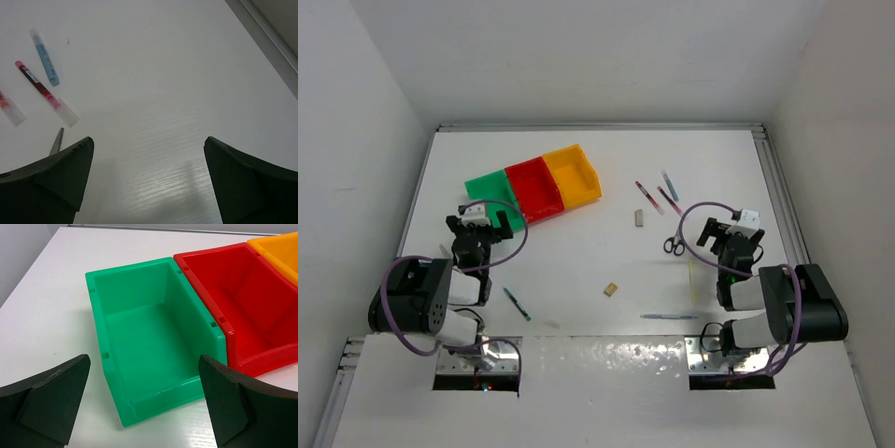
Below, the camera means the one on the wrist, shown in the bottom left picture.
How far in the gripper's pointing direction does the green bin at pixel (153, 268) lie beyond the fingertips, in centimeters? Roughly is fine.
14
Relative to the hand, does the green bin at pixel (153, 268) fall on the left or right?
right
